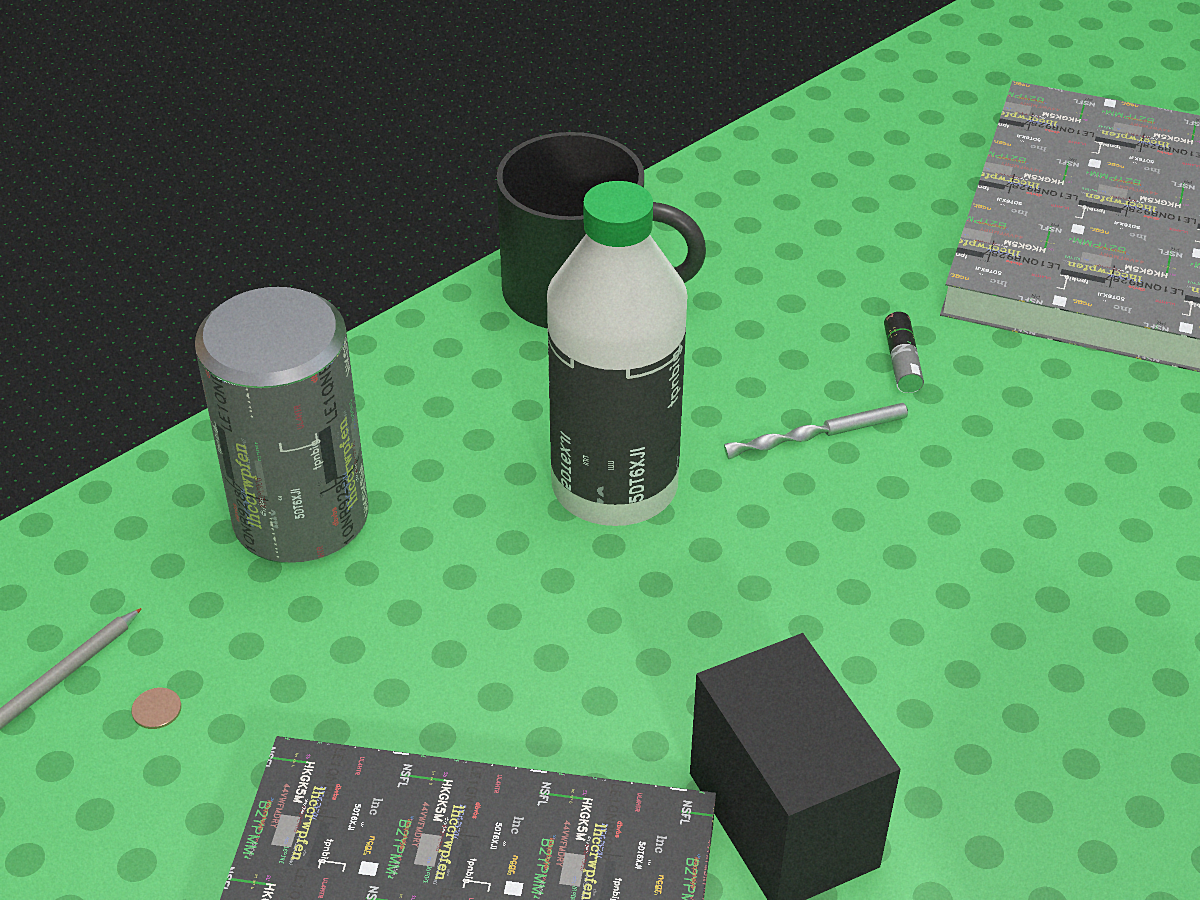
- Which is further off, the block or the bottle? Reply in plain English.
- I'd go with the bottle.
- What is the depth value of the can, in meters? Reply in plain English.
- About 0.778m.
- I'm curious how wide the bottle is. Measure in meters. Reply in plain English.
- 0.062m
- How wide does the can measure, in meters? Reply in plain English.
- Something like 0.064m.
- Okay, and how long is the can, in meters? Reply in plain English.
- around 0.133m
